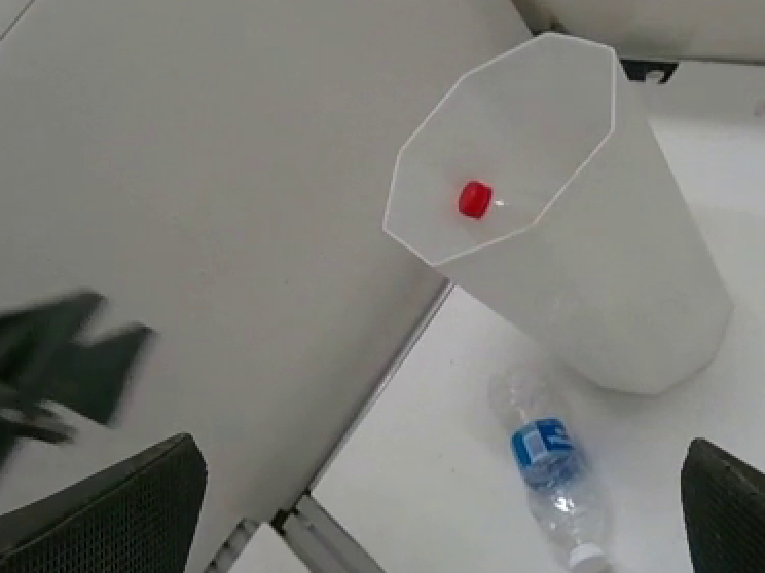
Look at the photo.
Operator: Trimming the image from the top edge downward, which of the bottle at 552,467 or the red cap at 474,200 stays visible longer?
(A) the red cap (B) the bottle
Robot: (B)
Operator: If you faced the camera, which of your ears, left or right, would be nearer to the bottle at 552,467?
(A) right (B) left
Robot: (B)
